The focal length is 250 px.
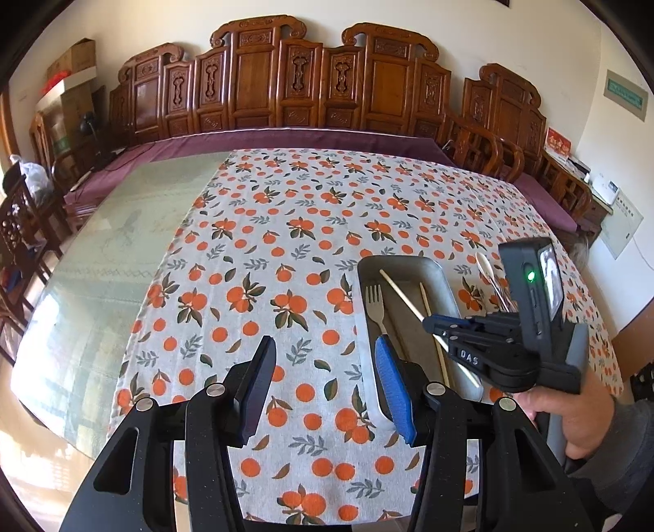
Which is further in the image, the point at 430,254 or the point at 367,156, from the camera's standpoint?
the point at 367,156

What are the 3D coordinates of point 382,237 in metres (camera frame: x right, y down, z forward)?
(0.099, -0.072, 0.431)

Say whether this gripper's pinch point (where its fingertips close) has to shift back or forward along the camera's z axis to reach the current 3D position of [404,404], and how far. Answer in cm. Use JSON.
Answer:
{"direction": "back", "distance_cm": 5.1}

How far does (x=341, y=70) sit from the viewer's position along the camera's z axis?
37.70 inches

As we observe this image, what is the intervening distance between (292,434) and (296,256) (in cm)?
25.5

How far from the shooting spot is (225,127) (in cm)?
112.1

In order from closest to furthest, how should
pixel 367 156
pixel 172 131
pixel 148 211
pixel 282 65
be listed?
1. pixel 148 211
2. pixel 367 156
3. pixel 282 65
4. pixel 172 131

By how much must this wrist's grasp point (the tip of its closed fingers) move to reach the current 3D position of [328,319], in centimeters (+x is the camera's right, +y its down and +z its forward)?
(0.2, 1.8, 19.1)

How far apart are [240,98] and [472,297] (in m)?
1.385

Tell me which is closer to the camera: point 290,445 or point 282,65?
point 290,445

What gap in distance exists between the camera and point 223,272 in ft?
1.172

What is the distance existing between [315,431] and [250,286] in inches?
8.37

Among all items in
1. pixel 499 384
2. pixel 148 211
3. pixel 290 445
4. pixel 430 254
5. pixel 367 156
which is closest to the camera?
pixel 499 384

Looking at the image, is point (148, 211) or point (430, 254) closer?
point (430, 254)

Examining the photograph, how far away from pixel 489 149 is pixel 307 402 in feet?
3.528

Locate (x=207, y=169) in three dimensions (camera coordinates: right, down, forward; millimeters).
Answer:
(-319, -292, 574)

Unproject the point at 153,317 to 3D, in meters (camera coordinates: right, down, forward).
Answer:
(-0.248, 0.056, 0.297)

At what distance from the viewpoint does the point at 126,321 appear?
0.286 meters

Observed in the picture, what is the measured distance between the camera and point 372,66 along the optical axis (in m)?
0.938

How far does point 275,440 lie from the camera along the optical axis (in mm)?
221

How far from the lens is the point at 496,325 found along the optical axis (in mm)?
208

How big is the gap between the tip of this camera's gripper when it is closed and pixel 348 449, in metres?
0.171

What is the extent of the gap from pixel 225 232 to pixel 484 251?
50.2 centimetres

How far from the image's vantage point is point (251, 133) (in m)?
1.054

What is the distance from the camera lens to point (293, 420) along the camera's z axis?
237 mm

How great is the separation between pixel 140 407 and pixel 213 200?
496mm

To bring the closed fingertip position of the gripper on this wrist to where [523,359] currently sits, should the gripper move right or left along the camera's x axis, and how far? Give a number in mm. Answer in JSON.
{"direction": "right", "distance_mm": 141}
